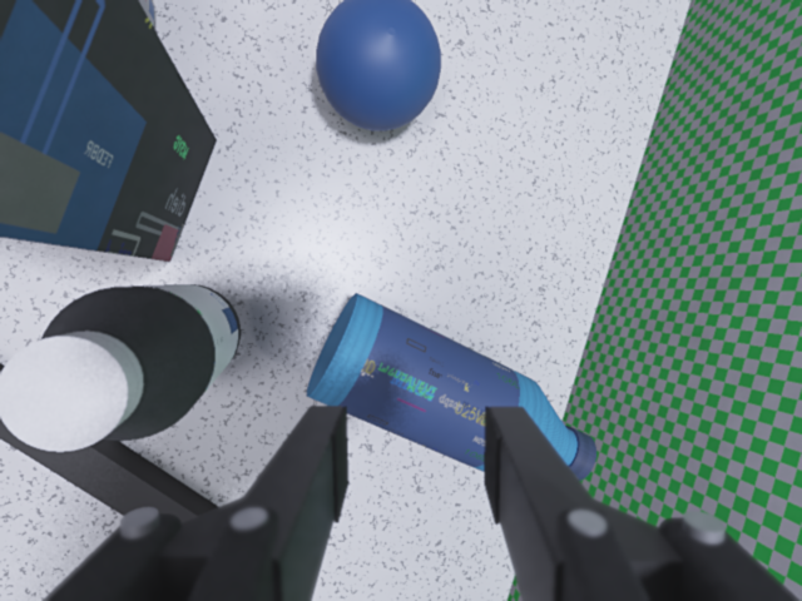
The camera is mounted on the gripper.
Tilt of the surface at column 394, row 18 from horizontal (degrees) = 12
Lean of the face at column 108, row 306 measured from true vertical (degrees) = 27
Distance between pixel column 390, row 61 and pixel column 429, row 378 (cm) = 15
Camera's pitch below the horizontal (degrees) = 77
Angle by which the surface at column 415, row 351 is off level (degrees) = 33
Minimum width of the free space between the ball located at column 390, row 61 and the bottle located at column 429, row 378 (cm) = 9
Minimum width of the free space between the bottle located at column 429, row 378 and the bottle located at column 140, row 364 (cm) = 4
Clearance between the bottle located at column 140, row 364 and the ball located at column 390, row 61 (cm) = 12
